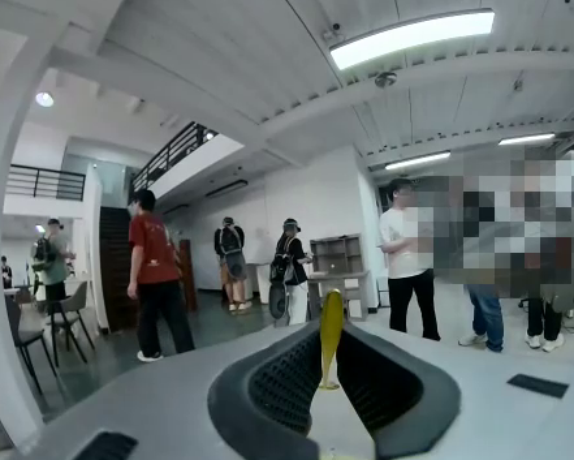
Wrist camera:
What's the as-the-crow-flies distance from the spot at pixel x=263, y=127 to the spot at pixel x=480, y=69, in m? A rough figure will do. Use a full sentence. The straight-line distance between the spot at pixel x=263, y=127 and the spot at pixel x=480, y=69 is 2.66 metres.
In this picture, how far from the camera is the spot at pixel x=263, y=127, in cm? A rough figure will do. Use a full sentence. From the viewpoint of this photo, the spot at pixel x=263, y=127 is 251 centimetres away.
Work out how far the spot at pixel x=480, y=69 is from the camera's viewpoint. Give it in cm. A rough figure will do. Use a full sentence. From the lens, the spot at pixel x=480, y=69 is about 100 centimetres away.
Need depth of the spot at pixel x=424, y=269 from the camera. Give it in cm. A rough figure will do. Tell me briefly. The spot at pixel x=424, y=269 sits 139 centimetres from the camera.
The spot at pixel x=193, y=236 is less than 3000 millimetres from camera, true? nope
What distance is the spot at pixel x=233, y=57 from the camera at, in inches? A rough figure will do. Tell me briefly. The depth of the spot at pixel x=233, y=57 is 57 inches.
